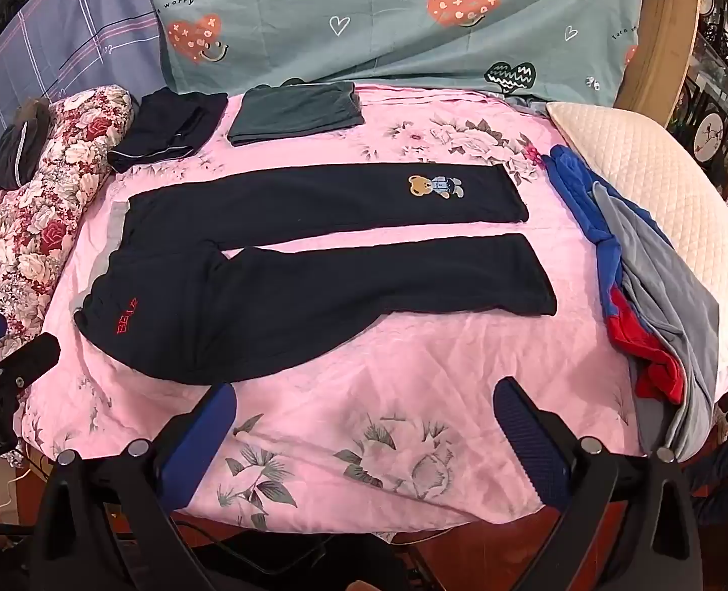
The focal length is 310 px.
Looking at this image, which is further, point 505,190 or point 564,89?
point 564,89

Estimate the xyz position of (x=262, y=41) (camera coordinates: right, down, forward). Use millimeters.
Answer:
(-224, -556, 480)

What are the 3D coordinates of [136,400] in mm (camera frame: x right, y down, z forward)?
(-249, 115, 257)

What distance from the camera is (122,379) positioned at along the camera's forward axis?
26.9cm

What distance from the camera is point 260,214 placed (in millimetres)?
393

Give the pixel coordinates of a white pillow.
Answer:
(673,206)

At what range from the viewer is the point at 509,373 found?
0.277 m

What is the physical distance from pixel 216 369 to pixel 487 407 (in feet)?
0.865

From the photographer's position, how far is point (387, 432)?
248mm

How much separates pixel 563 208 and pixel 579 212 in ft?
0.098

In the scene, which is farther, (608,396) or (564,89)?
(564,89)

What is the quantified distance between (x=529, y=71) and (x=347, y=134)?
521 mm

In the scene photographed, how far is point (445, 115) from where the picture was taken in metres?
0.538

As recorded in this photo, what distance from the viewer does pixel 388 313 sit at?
1.049 feet

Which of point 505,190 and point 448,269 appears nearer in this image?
point 448,269

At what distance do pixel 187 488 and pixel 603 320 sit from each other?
43.3cm

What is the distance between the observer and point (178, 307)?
31.2 cm

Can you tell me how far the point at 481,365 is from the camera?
11.20 inches
